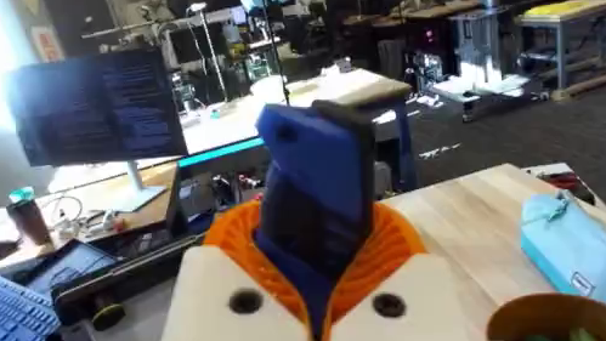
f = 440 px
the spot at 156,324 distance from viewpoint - 278 millimetres
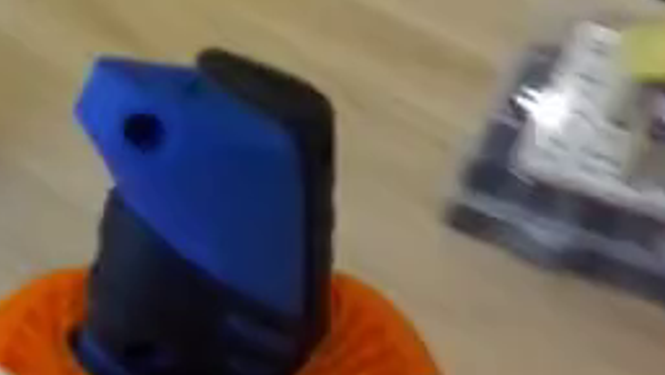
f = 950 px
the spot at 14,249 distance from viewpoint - 401 millimetres
